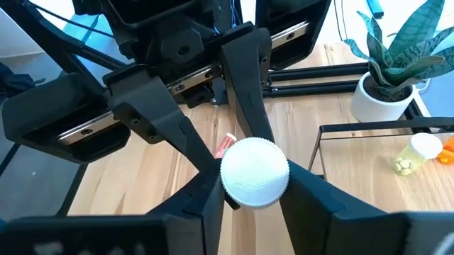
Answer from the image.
Question: If the robot exchanged the positions of the white cap located at <254, 165> and the small white bottle located at <423, 149>, would the white cap located at <254, 165> appear on the left or right of the small white bottle located at <423, 149>?
Answer: right

Question: Sweeping your eyes left to right across the picture, which one do you see second, the small white bottle located at <423, 149> or the white cap located at <254, 165>?
Answer: the small white bottle

